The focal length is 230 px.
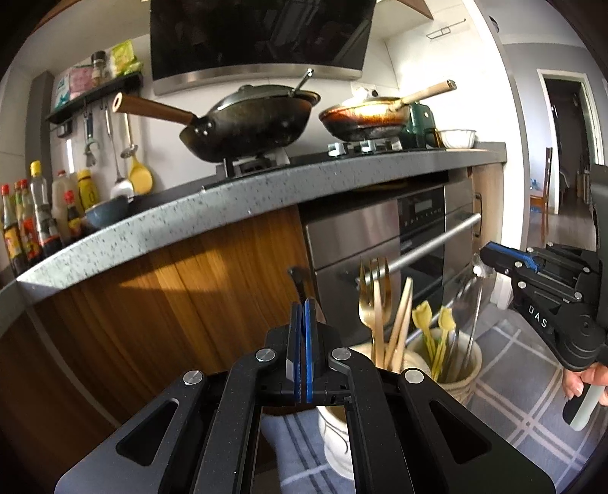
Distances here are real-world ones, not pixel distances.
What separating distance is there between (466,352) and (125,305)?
0.406 metres

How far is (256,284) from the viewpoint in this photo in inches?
12.72

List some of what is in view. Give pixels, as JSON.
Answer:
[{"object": "gold fork", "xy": [374, 300]}, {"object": "checked cloth", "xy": [513, 383]}]

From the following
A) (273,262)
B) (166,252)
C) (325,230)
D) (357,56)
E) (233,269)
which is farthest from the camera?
(357,56)

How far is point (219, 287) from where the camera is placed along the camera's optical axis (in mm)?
298

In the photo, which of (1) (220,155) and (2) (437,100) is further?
(2) (437,100)

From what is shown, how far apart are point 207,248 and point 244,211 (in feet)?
0.230

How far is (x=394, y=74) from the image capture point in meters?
0.992

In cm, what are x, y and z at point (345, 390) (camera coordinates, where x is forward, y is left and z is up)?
(6.6, -1.4, -4.6)

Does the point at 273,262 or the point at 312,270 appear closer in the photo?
the point at 273,262

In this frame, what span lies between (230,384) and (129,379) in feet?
1.172

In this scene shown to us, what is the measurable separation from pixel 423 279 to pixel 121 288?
60.8 centimetres

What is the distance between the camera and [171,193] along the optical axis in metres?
0.666

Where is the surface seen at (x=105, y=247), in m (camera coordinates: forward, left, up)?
(0.193, 0.223, 0.004)

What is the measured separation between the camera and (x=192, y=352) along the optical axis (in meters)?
0.297

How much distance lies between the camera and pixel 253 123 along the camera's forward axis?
415 millimetres

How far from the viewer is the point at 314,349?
3.30 inches

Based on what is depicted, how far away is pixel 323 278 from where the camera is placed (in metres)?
0.375
